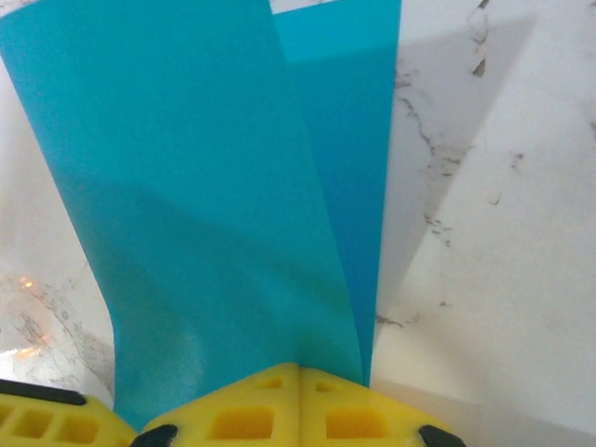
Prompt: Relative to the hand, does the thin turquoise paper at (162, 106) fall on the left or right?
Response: Left.

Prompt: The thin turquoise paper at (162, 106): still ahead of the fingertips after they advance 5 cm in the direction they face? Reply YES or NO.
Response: NO.

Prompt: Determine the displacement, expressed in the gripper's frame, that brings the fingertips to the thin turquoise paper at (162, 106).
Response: Left by 3.4 cm, then up by 6.1 cm, then forward by 2.7 cm.

